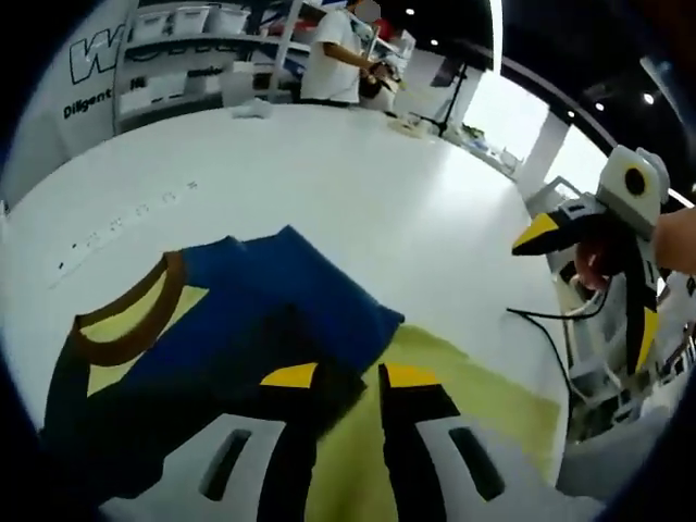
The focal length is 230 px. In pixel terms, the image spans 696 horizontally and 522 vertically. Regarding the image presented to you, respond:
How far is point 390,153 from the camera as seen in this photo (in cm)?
59.4

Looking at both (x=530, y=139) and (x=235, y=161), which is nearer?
(x=235, y=161)

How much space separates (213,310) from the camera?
5.82 inches

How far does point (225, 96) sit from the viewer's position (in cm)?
123.8

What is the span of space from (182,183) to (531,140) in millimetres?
5774

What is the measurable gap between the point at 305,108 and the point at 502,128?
16.175 feet

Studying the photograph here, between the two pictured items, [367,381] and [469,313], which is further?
[469,313]

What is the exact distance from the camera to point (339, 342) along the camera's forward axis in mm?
162

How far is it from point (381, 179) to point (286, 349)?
36.2 centimetres

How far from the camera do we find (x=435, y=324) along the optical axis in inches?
8.04

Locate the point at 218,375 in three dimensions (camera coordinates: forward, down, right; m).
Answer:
(0.117, 0.073, -0.086)

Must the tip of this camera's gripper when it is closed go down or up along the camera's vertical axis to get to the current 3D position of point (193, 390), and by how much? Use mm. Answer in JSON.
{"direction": "down", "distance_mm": 31}

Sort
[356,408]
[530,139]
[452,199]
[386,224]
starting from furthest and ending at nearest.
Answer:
[530,139]
[452,199]
[386,224]
[356,408]

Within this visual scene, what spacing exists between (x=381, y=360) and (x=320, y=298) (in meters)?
0.069

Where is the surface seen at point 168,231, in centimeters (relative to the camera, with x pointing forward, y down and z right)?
(18.7, -3.2, -19.7)

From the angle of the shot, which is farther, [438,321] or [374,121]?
[374,121]

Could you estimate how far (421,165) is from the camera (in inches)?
23.71

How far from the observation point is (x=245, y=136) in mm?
433

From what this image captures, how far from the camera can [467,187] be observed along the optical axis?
59.7cm

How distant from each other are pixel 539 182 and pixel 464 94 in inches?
100.82

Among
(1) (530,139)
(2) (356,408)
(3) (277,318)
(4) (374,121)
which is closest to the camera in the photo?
(2) (356,408)

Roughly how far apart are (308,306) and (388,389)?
4.37 inches

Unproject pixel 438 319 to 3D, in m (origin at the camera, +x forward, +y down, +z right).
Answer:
(0.210, 0.057, 0.084)

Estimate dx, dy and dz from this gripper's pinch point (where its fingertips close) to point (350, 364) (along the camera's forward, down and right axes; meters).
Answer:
(0.027, 0.022, 0.001)

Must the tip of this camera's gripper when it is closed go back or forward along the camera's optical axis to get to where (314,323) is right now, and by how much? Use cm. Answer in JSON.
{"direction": "forward", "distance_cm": 4.3}

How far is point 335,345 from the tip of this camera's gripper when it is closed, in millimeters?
37

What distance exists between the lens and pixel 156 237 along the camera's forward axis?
6.90 inches
